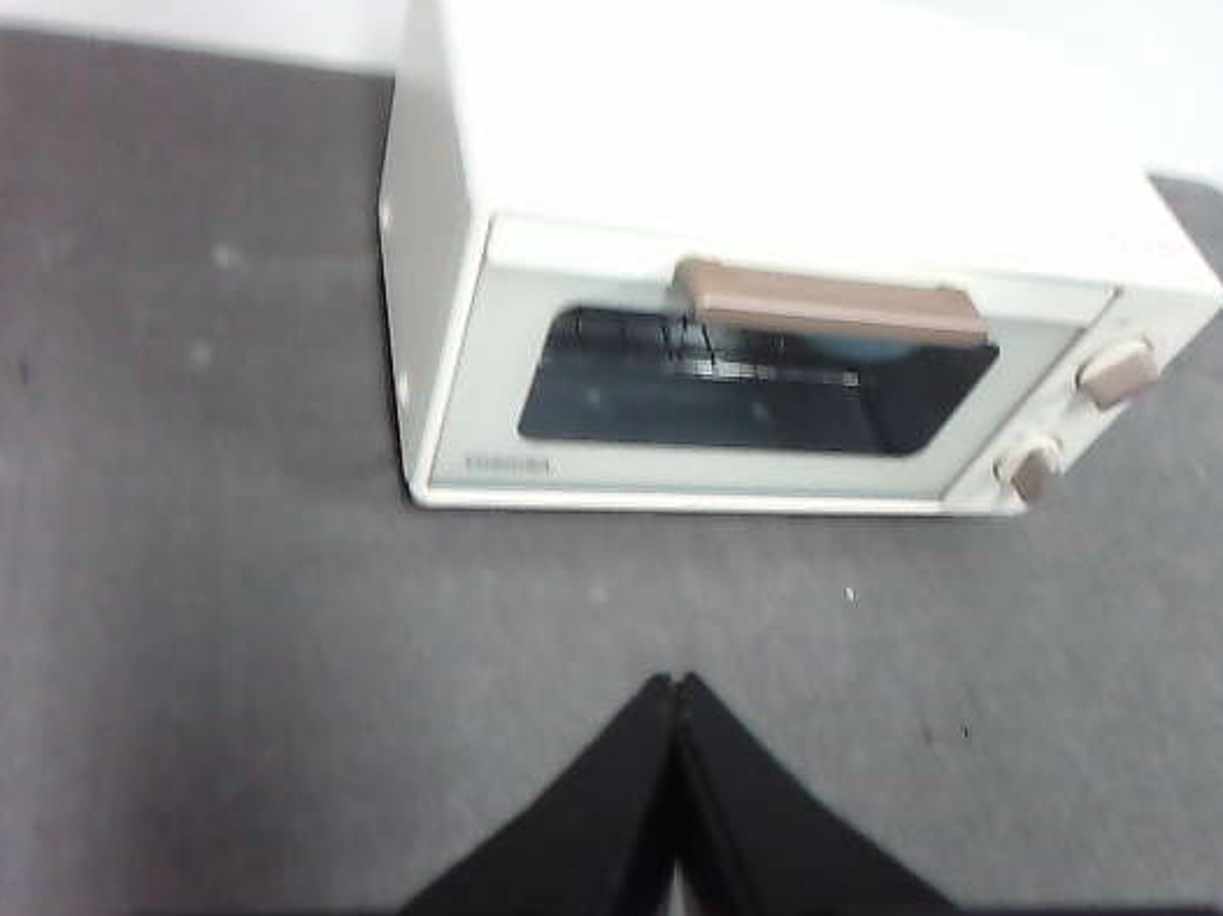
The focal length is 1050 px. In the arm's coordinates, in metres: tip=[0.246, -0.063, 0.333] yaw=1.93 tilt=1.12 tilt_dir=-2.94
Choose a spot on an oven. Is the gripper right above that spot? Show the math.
Oven: pixel (770, 289)
Where the gripper would land: below the image
Offset right in the image ≈ 0.077 m
Offset up in the image ≈ 0.274 m
Image right, in the arm's axes = (cos(yaw), sin(yaw)) = (cos(1.93), sin(1.93)) = (-0.352, 0.936)
Image up, in the arm's axes = (-sin(yaw), cos(yaw)) = (-0.936, -0.352)
Move = offset right · image right + offset up · image up = 0.077 · (-0.352, 0.936) + 0.274 · (-0.936, -0.352) = (-0.284, -0.024) m
New position = tip + move = (0.246, -0.063) + (-0.284, -0.024) = (-0.038, -0.087) m
Distance to move = √((-0.284)² + (-0.024)²) = 0.285 m
Lined up (within 0.02 m)? 0.285 ≥ 0.02, so no
